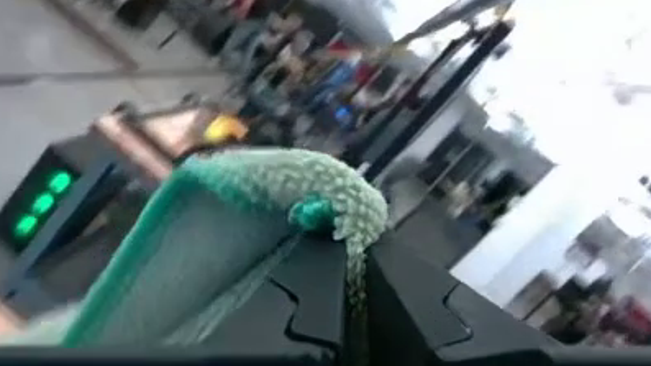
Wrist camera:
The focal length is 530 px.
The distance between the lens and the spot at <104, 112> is 3.7 m.
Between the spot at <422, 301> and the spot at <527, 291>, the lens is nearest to the spot at <422, 301>.
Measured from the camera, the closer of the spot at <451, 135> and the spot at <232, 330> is the spot at <232, 330>.
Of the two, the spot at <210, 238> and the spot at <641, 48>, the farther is the spot at <641, 48>.
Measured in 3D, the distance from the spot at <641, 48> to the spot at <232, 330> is 3.6 m.
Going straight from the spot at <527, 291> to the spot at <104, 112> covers 3.5 m.
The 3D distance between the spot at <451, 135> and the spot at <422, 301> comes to 4.7 m.
